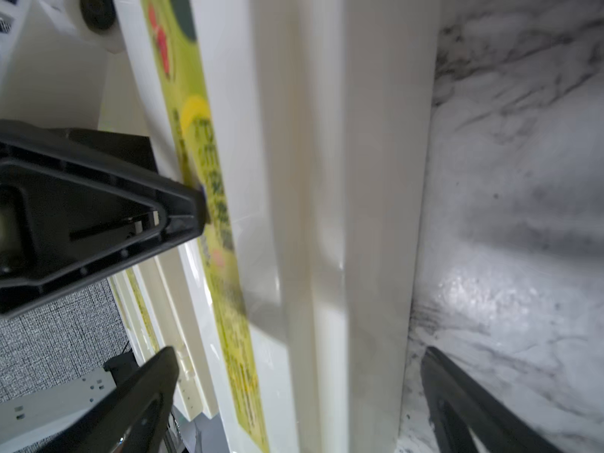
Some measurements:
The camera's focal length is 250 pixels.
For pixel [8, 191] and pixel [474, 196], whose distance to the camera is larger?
pixel [474, 196]
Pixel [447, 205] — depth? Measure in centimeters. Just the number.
12
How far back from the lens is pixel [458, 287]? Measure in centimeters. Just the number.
13
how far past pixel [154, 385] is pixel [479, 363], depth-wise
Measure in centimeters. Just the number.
5
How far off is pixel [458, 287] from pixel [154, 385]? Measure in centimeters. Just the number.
14
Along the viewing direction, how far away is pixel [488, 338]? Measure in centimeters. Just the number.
13
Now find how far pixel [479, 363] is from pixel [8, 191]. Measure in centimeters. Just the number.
21
